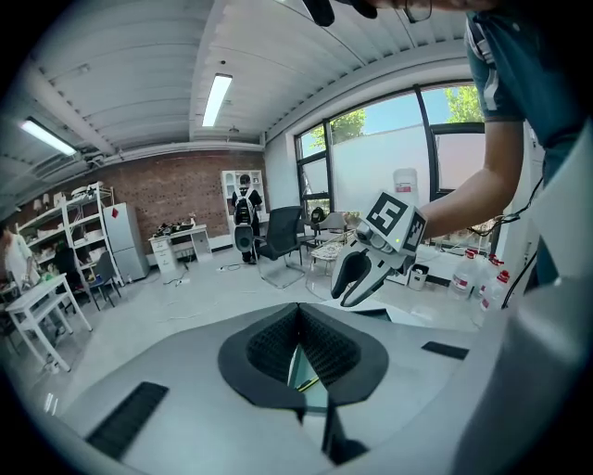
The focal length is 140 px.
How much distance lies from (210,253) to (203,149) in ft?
11.03

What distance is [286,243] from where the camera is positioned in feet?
7.83

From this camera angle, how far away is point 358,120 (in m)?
2.59

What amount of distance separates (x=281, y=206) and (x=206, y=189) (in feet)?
8.63

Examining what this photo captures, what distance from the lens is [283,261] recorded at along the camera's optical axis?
3.31m

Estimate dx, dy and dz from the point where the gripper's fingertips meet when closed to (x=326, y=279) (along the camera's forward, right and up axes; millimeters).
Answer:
(2331, 544, -787)

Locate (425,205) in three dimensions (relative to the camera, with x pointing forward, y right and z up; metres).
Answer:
(2.083, 2.480, 0.541)

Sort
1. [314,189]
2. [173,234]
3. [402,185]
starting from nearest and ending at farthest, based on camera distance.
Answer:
[402,185] → [173,234] → [314,189]

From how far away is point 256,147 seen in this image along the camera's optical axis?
14.609 ft

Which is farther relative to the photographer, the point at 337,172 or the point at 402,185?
the point at 337,172

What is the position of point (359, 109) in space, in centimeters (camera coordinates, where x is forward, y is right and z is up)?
(246.5, 146.9, 290.2)

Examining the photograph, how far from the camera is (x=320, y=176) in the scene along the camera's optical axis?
3.92m

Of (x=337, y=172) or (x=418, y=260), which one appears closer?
(x=418, y=260)

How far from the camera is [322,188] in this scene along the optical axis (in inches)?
155.84

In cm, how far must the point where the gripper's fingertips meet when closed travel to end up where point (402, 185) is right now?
241.5

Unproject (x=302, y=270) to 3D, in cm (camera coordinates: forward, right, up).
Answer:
(282.4, 12.9, -76.1)

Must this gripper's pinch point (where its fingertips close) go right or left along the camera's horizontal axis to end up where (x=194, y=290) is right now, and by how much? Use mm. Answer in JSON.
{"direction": "left", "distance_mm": 1929}

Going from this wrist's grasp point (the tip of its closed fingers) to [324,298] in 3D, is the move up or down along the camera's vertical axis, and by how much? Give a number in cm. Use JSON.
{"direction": "down", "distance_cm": 91.0}

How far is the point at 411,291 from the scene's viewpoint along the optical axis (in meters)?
1.74

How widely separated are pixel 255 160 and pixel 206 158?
1.76 metres

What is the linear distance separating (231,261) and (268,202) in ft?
9.18

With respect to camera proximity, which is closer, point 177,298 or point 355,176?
point 177,298

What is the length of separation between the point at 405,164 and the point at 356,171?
44.35 inches

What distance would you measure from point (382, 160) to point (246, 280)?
3.73m

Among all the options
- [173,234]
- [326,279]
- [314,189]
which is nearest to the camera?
[326,279]

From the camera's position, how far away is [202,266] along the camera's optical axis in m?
3.22

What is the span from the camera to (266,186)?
5247 mm
